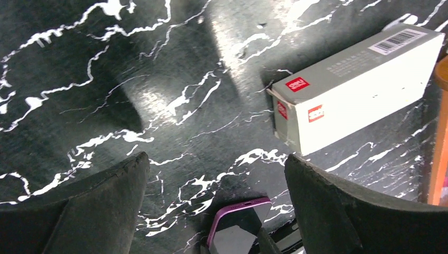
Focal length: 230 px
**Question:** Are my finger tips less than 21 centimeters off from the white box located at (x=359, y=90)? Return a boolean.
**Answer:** True

